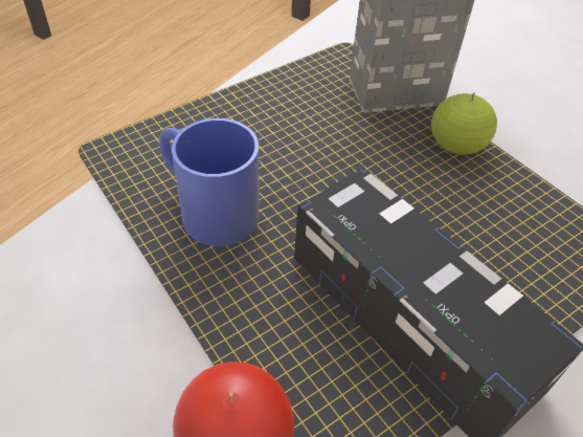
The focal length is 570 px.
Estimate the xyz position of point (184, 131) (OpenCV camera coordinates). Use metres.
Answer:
(-0.091, -0.074, 0.482)

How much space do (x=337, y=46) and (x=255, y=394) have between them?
0.51 m

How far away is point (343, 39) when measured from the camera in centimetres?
74.8

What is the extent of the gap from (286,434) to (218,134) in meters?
0.26

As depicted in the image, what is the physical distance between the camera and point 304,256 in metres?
0.49

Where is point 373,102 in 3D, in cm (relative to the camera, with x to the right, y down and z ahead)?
(9.0, -12.9, 63.5)

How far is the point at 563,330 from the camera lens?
39.3cm

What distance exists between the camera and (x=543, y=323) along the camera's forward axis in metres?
0.40

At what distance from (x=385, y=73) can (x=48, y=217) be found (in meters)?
0.37

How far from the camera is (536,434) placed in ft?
1.39

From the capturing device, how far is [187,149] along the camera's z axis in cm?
49.8

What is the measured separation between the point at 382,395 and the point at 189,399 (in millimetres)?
151

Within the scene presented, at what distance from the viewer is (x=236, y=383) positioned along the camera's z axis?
14.09 inches

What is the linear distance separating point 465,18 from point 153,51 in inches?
54.62

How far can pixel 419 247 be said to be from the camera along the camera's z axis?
17.02 inches

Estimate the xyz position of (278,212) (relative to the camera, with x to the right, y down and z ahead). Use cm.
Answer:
(-1.2, -0.6, 54.4)

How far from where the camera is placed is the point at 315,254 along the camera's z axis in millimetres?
472
